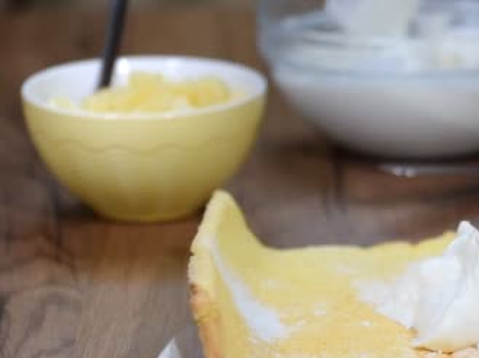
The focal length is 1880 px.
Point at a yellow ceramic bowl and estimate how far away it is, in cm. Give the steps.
Location: (141, 140)
Edges: (31, 137), (255, 134)
Size in the image = √((255 - 31)² + (137 - 134)²) = 224 px
Actual size ≈ 13.2 cm
Distance from the camera = focal length · actual size / size in the image = 1880 · 13.2 / 224 = 110.8 cm
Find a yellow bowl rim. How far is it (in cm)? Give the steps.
Location: (146, 117)
Edges: (21, 93), (265, 85)
Size in the image = √((265 - 21)² + (93 - 85)²) = 244 px
Actual size ≈ 14.9 cm
Distance from the camera = focal length · actual size / size in the image = 1880 · 14.9 / 244 = 114.8 cm
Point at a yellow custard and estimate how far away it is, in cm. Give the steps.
Location: (155, 95)
Edges: (51, 102), (235, 92)
Size in the image = √((235 - 51)² + (102 - 92)²) = 184 px
Actual size ≈ 10.9 cm
Distance from the camera = focal length · actual size / size in the image = 1880 · 10.9 / 184 = 111.4 cm
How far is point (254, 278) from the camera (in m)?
0.972
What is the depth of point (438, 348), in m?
0.907
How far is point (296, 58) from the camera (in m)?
1.239
